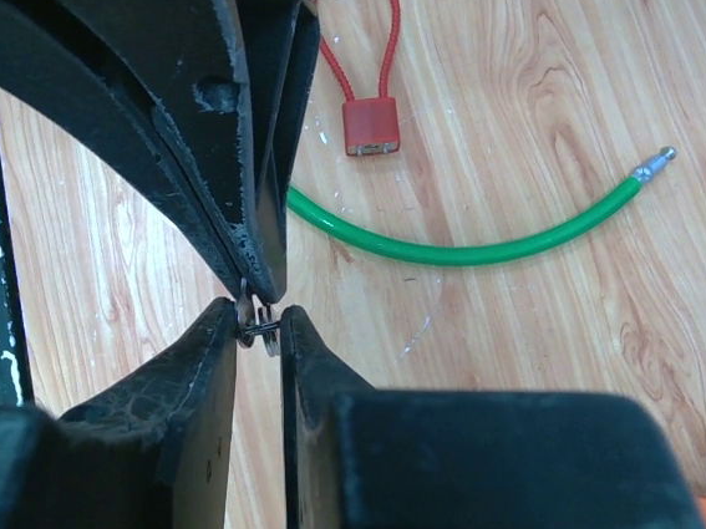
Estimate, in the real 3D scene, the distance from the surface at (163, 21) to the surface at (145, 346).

Approx. 0.277 m

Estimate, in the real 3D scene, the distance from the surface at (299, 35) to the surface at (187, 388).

Approx. 0.098 m

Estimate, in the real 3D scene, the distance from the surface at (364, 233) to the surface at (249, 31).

Approx. 0.211 m

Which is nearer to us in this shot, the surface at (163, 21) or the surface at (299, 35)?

The surface at (163, 21)

